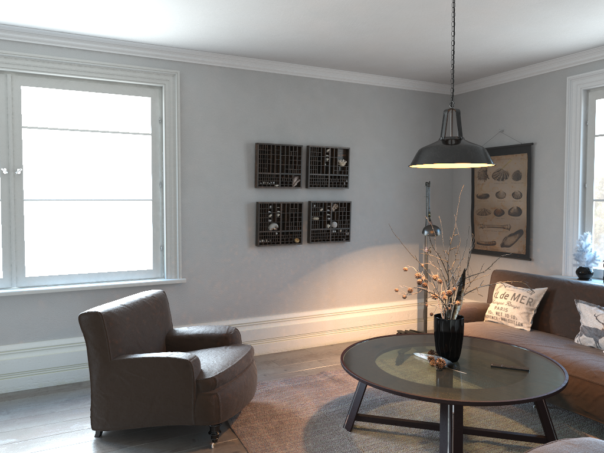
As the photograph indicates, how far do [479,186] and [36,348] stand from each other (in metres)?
4.47

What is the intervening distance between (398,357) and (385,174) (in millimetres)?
2701

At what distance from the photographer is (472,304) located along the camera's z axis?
460cm

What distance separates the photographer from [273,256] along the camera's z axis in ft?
16.4

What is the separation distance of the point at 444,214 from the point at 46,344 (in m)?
4.21

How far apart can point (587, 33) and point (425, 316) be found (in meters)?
2.68

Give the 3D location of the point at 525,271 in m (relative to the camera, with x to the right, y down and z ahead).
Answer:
(2.21, 0.48, 5.15)

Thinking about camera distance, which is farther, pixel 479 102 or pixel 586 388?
pixel 479 102

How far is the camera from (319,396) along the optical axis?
3837 mm

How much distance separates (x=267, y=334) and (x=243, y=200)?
4.21 feet

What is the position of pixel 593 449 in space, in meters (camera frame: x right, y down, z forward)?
(1.20, 0.93, 2.15)

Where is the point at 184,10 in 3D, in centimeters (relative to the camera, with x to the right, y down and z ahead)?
(-79, -144, 353)

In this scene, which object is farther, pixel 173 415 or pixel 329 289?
pixel 329 289

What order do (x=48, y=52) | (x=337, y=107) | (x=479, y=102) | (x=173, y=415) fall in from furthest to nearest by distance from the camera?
(x=479, y=102), (x=337, y=107), (x=48, y=52), (x=173, y=415)

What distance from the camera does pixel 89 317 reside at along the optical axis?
316cm

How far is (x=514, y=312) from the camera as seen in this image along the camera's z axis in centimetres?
423

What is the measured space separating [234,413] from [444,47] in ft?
10.8

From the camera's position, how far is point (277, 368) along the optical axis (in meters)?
4.53

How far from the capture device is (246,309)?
192 inches

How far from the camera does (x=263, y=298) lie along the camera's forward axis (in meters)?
4.96

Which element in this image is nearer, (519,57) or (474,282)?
(519,57)

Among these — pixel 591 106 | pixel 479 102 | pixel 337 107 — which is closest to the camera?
pixel 591 106

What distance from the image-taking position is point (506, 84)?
5307 mm
